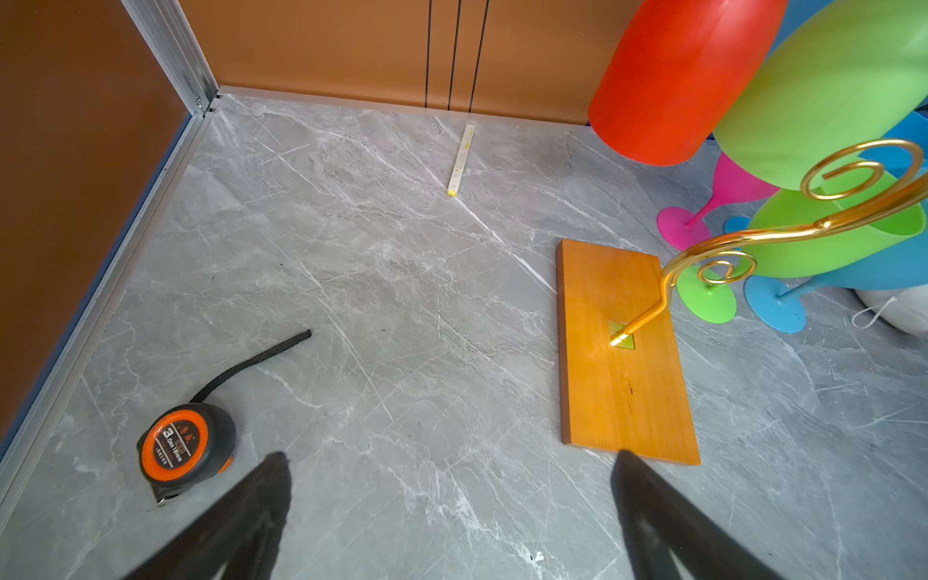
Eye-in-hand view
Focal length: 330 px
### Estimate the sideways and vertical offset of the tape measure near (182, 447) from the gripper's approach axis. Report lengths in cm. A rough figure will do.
20cm left / 12cm down.

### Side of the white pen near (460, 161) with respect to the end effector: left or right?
Right.

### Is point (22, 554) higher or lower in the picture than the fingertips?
Lower.

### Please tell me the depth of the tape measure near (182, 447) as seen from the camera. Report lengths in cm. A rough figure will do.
Around 24cm.

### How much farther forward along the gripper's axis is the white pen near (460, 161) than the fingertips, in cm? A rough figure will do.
Around 41cm.

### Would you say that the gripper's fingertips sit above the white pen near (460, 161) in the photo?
No.

